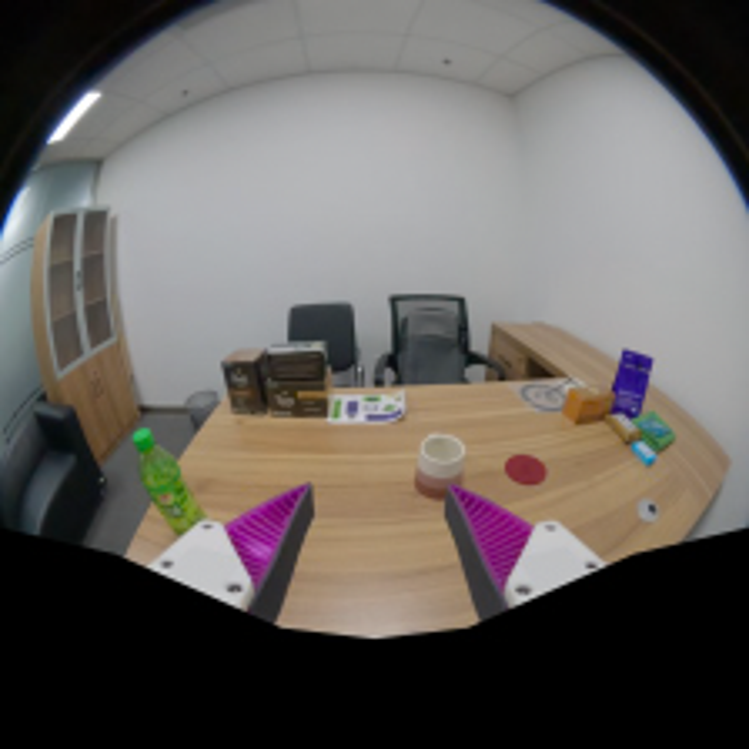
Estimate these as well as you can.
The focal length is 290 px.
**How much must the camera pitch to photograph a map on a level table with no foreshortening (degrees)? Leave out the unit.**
66

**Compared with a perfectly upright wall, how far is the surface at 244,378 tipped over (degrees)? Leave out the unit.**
2

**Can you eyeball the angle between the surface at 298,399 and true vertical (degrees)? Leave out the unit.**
1

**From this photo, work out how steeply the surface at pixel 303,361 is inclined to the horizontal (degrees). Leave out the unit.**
87

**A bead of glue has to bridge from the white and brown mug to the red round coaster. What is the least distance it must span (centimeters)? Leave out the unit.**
10.7

